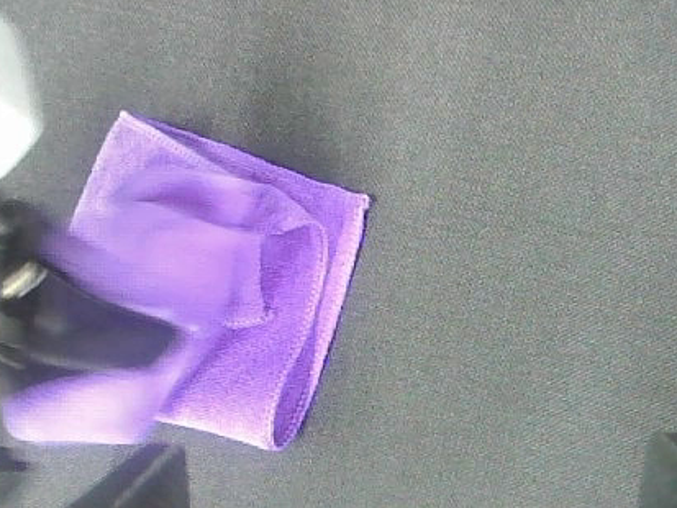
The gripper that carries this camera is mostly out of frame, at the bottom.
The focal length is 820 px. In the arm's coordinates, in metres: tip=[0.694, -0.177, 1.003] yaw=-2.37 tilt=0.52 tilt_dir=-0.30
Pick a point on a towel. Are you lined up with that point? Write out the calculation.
Towel: at (213, 317)
Going straight down, the gripper lands at: (542, 406)
Error right in the image ≈ -0.145 m
Error up in the image ≈ 0.038 m
Image right, in the arm's axes = (cos(yaw), sin(yaw)) = (cos(-2.37), sin(-2.37)) = (-0.717, -0.697)
Image up, in the arm's axes = (-sin(yaw), cos(yaw)) = (0.697, -0.717)
Move = error right × image right + error up × image up = -0.145 × (-0.717, -0.697) + 0.038 × (0.697, -0.717) = (0.130, 0.074) m
Goal = tip + move = (0.694, -0.177) + (0.130, 0.074) = (0.824, -0.103) m
Distance to move = √(0.130² + 0.074²) = 0.150 m
Lined up (within 0.02 m)? 0.150 ≥ 0.02, so no
